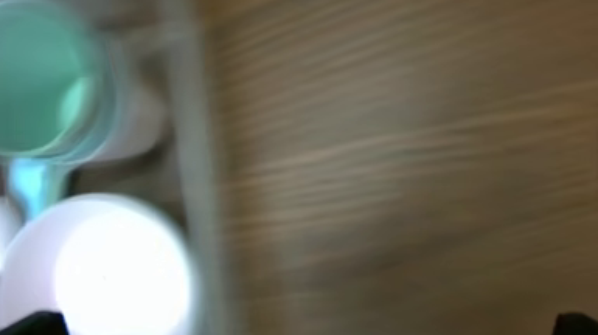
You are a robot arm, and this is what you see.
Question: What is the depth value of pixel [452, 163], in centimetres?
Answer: 32.4

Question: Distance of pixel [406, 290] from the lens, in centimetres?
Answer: 32.4

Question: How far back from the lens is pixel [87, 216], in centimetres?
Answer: 31.0

